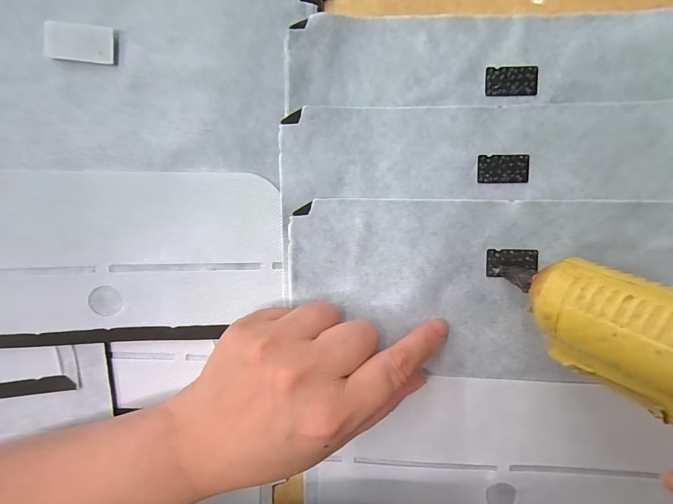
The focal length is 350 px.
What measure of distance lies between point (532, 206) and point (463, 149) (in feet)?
0.166

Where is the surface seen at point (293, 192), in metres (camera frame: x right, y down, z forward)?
(-0.025, -0.035, 0.204)

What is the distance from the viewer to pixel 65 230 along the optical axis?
20.0 cm

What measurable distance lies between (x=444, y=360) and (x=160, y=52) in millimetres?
235

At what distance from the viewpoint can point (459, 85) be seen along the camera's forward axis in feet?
0.665

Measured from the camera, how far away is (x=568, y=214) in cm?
19.9

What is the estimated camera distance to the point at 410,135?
0.205m

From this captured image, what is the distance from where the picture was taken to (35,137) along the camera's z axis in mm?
187

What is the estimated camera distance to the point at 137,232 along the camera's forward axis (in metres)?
0.203

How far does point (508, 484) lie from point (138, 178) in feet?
0.923

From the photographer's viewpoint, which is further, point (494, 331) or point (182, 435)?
point (494, 331)

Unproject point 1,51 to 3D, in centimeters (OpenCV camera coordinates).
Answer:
(-17.3, -10.4, 18.2)

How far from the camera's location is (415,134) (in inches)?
8.06

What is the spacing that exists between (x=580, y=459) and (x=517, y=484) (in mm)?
39

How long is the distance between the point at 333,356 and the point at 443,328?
0.233 feet

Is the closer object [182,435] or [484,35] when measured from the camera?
[182,435]

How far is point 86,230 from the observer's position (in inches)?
7.90

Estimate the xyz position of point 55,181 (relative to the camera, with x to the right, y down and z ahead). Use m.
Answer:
(-0.155, -0.039, 0.194)

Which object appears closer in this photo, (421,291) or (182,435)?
(182,435)

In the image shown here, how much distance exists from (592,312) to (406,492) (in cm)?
15.3

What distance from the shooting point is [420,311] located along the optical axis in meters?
0.207
